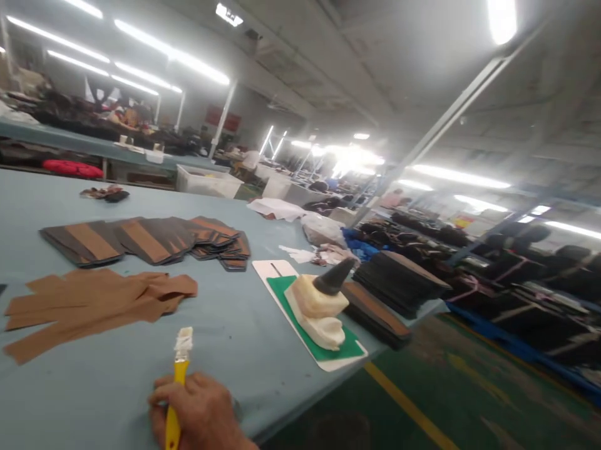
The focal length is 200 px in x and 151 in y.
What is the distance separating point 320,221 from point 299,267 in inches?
17.44

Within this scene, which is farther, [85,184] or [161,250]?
[85,184]

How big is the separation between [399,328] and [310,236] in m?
0.604

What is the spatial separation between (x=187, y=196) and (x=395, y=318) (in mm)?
1119

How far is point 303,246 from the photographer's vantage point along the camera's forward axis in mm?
1018

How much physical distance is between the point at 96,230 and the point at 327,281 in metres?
0.675

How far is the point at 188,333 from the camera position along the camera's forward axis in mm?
291

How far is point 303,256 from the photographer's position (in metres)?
0.878

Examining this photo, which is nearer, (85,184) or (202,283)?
(202,283)

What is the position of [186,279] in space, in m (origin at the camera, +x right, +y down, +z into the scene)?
(-0.296, 0.192, 0.466)

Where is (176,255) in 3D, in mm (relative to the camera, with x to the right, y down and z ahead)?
(-368, 121, 525)

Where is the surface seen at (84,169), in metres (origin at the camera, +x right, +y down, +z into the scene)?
(-1.823, -0.640, 1.334)

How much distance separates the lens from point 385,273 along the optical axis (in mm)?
825

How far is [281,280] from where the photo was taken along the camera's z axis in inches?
24.99

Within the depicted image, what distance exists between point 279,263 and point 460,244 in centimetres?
372.6

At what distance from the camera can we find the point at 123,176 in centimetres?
223.6

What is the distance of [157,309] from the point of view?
350 mm

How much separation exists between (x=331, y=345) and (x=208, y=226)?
568 mm

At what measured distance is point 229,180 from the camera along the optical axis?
7.562 ft

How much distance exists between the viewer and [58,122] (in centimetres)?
143.9
